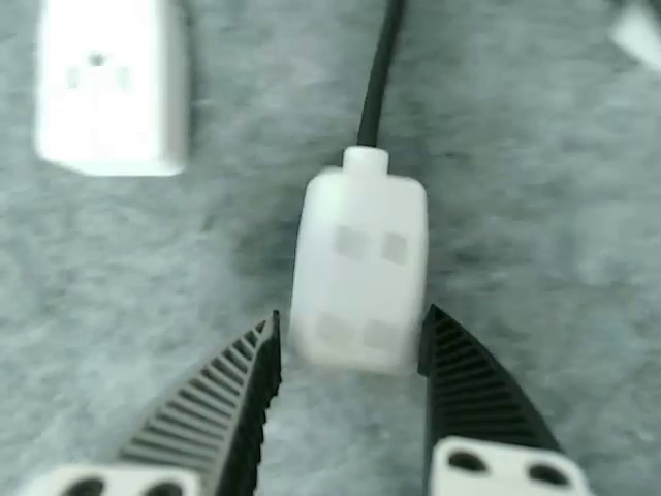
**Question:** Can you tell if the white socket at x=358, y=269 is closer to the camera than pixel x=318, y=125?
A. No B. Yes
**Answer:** B

